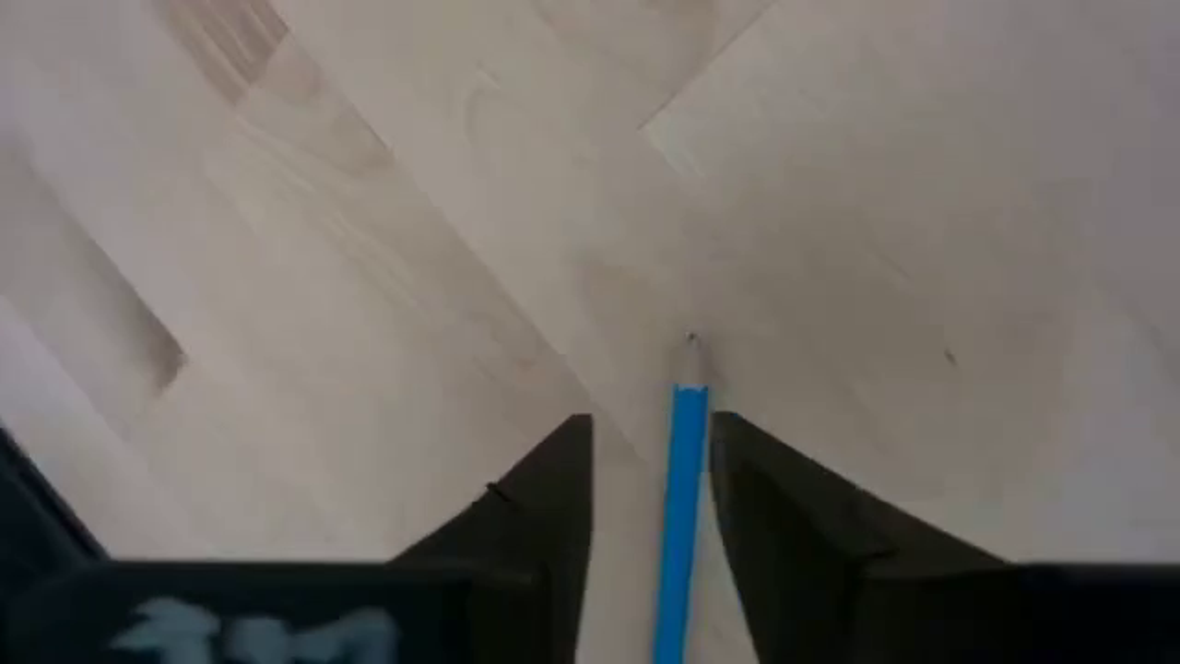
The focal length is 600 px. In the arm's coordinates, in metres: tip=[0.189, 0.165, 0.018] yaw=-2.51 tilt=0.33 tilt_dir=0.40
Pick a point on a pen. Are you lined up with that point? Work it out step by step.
Pen: at (686, 482)
Where the gripper would land: (674, 391)
Offset right in the picture ≈ 0.004 m
Offset up in the picture ≈ -0.019 m
Picture right, in the arm's axes = (cos(yaw), sin(yaw)) = (cos(-2.51), sin(-2.51)) = (-0.807, -0.590)
Picture up, in the arm's axes = (-sin(yaw), cos(yaw)) = (0.590, -0.807)
Move = offset right · picture right + offset up · picture up = 0.004 · (-0.807, -0.590) + (-0.019) · (0.590, -0.807) = (-0.014, 0.013) m
Goal = tip + move = (0.189, 0.165) + (-0.014, 0.013) = (0.175, 0.178) m
Length of the move = √((-0.014)² + 0.013²) = 0.019 m
Lined up (within 0.02 m)? 0.019 < 0.02, so yes
